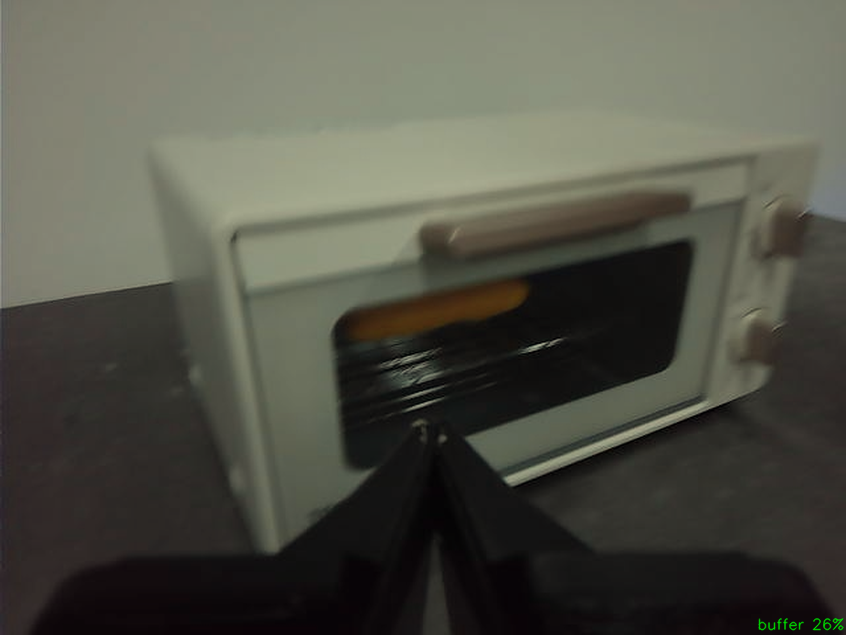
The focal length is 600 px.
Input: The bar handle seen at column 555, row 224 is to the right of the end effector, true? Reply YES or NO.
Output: YES
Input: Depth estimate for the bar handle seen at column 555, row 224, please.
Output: roughly 25.1 centimetres
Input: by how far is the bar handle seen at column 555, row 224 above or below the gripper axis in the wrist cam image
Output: 2.0 centimetres up
